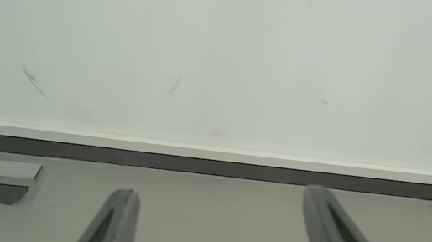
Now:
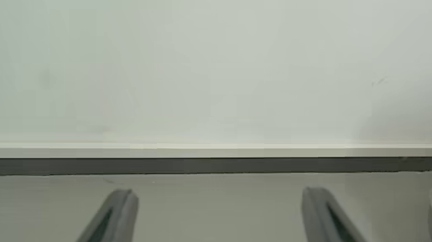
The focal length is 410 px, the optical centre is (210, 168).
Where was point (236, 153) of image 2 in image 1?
[333, 169]
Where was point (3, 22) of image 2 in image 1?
[149, 34]
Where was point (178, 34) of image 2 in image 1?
[294, 55]
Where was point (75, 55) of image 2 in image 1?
[202, 67]
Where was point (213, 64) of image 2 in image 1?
[322, 84]
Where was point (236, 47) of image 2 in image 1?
[346, 70]
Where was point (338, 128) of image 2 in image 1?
out of view
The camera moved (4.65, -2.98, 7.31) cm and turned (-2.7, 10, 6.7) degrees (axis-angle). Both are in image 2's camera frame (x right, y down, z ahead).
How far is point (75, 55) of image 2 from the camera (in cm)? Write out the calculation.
Same point in image 1: (202, 67)
Lens distortion: small
Without the rotation = (202, 67) rotated by (2.7, -10, -6.7) degrees = (116, 50)
Shift in x = 116 − 75 = 41 px
Pixels from centre = 116 − 210 = -94 px
Depth = (focal length × move right − pixels from centre × move ahead) / shift = (410 × 4.65 − (-94) × 7.31) / 41 = (1906.5 − (-687.14)) / 41 = 2593.64 / 41 = 63.3 cm
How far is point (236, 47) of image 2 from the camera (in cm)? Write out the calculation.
Same point in image 1: (346, 70)
Lens distortion: small
Without the rotation = (346, 70) rotated by (2.7, -10, -6.7) degrees = (259, 43)
Shift in x = 259 − 236 = 23 px
Pixels from centre = 259 − 210 = 49 px
Depth = (focal length × move right − pixels from centre × move ahead) / shift = (410 × 4.65 − 49 × 7.31) / 23 = (1906.5 − 358.19) / 23 = 1548.31 / 23 = 67.3 cm
